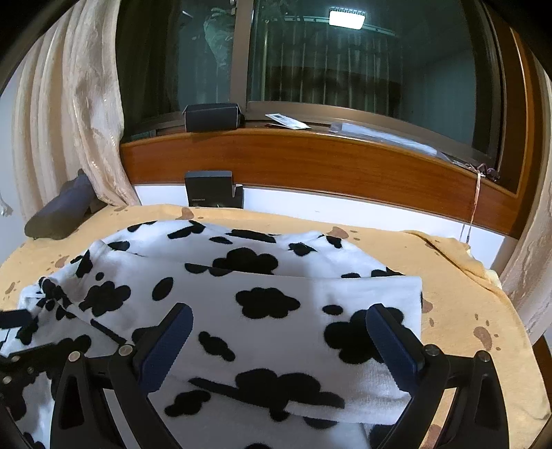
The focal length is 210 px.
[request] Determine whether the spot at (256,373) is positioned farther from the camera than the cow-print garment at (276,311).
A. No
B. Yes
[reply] A
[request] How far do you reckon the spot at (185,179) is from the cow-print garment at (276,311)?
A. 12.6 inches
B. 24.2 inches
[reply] A
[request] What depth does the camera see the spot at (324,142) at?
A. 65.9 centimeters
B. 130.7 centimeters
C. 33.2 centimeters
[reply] C
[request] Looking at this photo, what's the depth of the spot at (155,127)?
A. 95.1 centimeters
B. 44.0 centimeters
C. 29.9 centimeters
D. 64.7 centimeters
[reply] B
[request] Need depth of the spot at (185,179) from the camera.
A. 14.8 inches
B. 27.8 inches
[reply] A
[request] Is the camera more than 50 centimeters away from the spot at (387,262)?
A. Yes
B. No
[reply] B
